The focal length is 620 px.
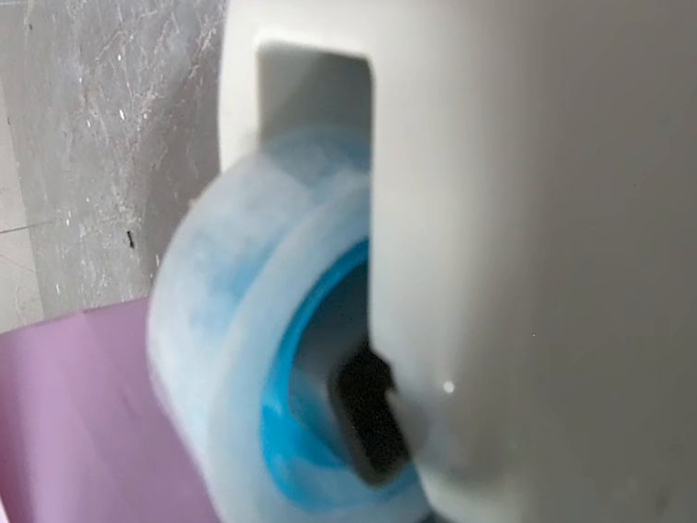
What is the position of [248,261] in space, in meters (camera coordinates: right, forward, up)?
(-0.011, 0.064, 0.000)

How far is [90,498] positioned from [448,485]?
122mm

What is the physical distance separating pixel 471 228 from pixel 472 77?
0.01 meters

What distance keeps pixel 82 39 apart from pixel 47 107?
0.475 ft

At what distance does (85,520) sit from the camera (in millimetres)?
159

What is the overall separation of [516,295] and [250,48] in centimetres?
4.1

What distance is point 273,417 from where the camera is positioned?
0.07 meters

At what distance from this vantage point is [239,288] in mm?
63

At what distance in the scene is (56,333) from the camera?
16.1 centimetres

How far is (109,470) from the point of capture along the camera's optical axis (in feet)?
0.53

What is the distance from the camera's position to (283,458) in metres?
0.07

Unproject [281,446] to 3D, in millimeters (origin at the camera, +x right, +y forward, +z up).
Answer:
(-7, 68, -18)

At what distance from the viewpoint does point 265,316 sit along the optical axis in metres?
0.06

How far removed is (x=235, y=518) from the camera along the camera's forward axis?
6.7cm

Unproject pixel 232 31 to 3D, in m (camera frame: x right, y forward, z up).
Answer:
(-0.015, 0.075, 0.028)

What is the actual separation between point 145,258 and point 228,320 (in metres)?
0.26

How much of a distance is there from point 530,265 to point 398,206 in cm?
1.2

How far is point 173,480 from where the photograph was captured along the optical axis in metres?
0.17
